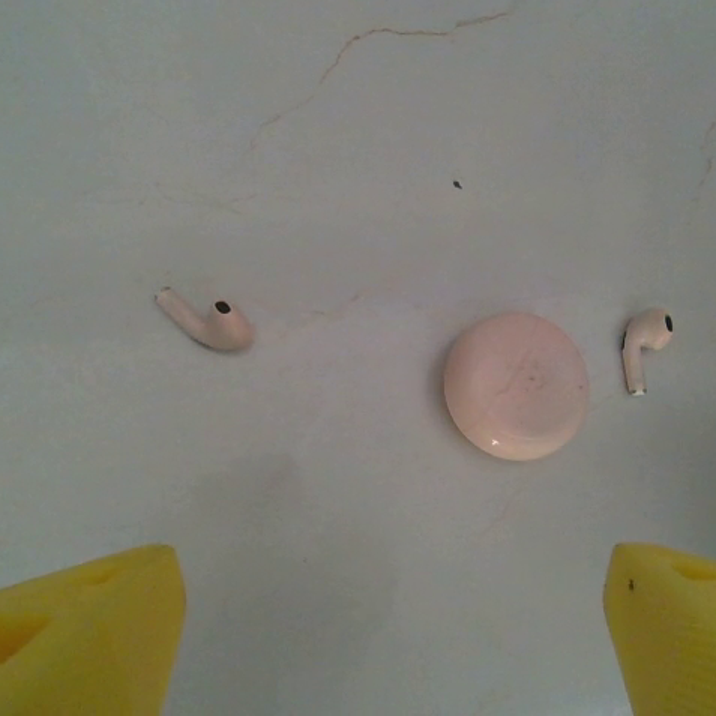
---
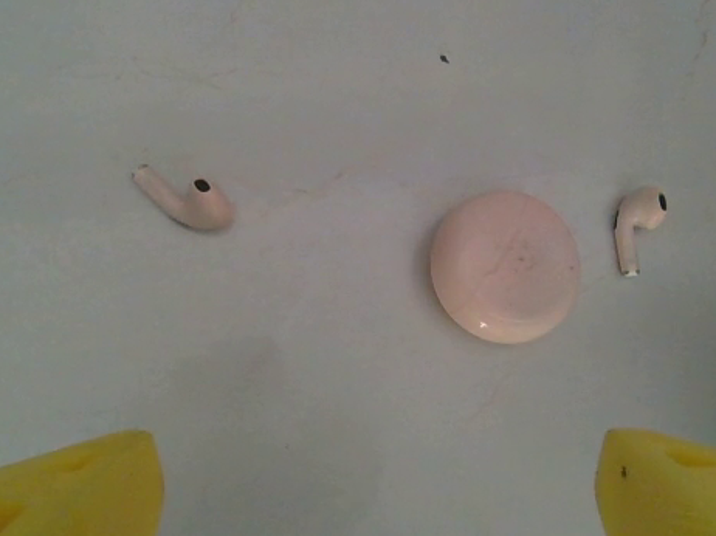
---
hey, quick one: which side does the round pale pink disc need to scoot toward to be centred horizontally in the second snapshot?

Left.

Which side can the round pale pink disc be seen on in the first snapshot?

Right.

